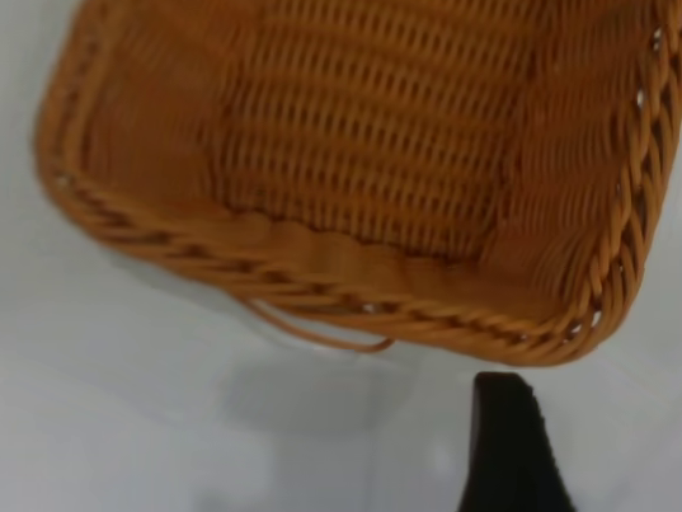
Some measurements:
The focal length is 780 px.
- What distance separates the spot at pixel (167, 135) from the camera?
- 30.2cm
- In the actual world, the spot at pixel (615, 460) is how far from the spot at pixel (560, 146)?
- 13.9cm
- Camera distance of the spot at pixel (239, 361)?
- 33.5cm
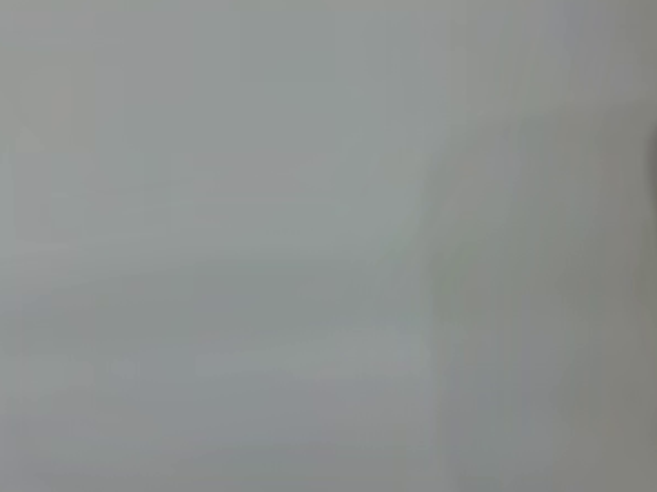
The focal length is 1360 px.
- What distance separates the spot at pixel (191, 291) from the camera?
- 48.3cm
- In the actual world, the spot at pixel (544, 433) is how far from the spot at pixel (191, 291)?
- 13.3cm
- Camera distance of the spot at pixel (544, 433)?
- 45.3cm
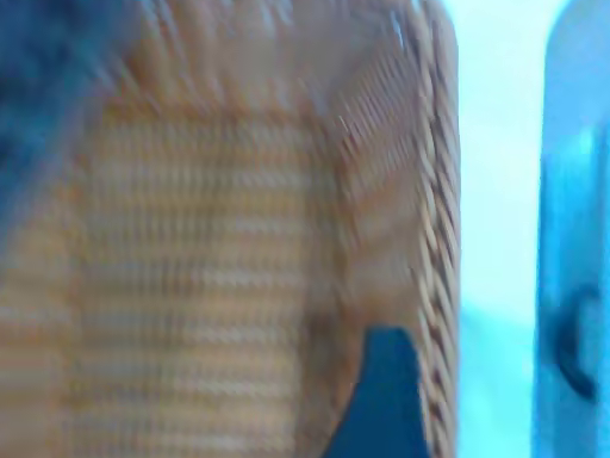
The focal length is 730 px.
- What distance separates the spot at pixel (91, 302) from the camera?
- 34.4cm
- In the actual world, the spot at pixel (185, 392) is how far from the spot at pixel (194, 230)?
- 7.5cm
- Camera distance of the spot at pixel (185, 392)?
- 34.0cm
